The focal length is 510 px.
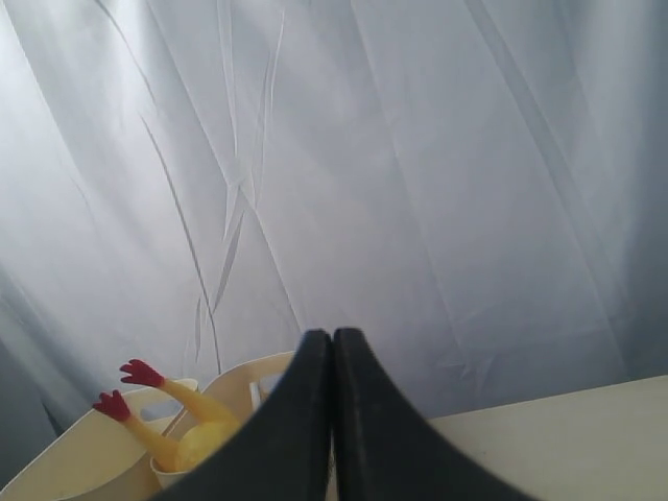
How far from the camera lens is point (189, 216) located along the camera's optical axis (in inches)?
33.38

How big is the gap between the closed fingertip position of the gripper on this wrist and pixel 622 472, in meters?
0.551

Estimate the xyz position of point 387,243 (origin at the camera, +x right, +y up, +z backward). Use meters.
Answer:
(0.087, -0.024, -0.810)

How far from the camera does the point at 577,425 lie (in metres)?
0.624

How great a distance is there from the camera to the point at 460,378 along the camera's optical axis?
0.847 meters

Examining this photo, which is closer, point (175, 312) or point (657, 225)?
point (657, 225)

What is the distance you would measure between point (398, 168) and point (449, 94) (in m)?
0.128

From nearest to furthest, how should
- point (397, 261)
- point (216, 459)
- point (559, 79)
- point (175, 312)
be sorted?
point (216, 459) → point (559, 79) → point (397, 261) → point (175, 312)

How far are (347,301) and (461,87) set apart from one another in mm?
375

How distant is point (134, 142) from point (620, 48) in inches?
28.41

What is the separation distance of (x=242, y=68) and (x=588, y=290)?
61.6 centimetres

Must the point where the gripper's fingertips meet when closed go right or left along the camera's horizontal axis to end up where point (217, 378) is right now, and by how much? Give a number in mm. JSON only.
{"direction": "left", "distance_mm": 158}

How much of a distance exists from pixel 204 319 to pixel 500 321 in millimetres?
492

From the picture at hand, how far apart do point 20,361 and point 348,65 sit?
3.001 feet

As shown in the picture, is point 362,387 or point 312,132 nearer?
point 362,387

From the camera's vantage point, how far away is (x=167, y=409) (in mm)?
794

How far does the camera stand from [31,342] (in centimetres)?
105.2

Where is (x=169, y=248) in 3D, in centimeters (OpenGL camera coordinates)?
(-27.4, -3.4, -86.9)

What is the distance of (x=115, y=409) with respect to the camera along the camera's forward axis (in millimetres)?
524

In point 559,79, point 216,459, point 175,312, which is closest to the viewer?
point 216,459

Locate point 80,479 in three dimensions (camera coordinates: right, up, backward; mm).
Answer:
(-326, -325, -672)

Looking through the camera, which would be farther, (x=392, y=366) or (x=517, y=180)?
(x=392, y=366)

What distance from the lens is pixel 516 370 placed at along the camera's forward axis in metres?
0.827

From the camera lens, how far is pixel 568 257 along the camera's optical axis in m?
0.772

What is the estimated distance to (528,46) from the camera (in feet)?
2.322

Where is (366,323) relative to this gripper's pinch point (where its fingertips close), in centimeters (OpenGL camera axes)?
(5.7, -12.4, -72.9)

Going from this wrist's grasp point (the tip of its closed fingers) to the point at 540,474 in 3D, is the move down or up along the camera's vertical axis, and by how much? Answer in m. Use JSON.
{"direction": "down", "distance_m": 0.235}
